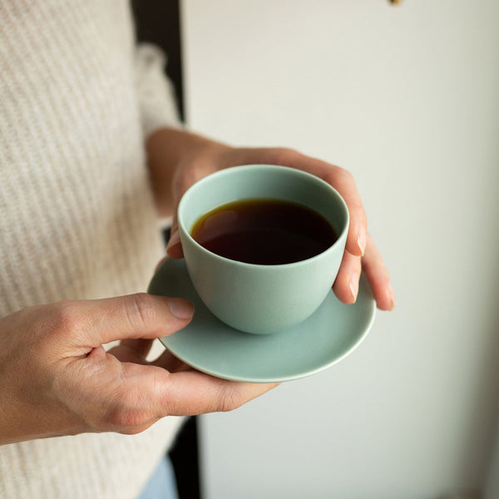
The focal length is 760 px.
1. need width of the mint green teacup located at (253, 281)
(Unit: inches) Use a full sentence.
The mint green teacup located at (253, 281) measures 3.6 in across.
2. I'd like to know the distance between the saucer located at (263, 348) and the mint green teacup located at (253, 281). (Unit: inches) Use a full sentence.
The distance separating the saucer located at (263, 348) and the mint green teacup located at (253, 281) is roughly 2.2 in.
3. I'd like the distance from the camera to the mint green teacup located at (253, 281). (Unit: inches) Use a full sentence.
From the viewpoint of this photo, the mint green teacup located at (253, 281) is 15.4 in away.
